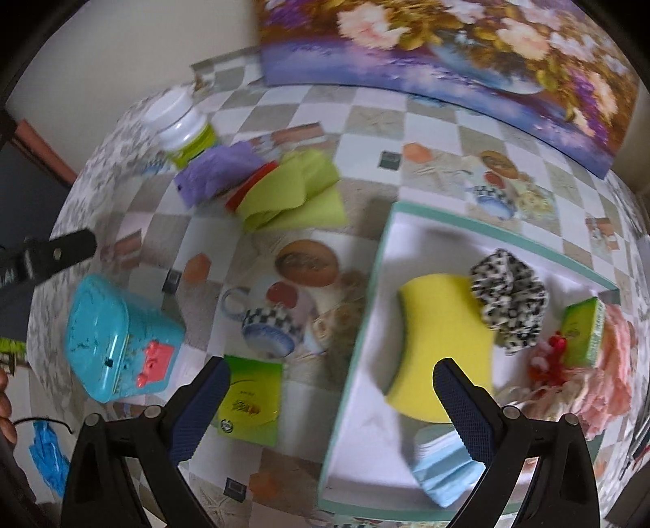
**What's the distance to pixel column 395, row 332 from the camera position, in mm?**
177mm from the camera.

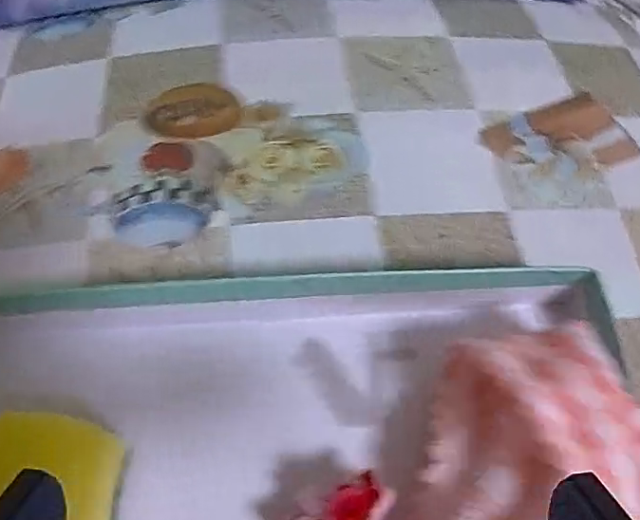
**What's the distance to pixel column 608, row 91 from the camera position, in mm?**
321mm from the camera.

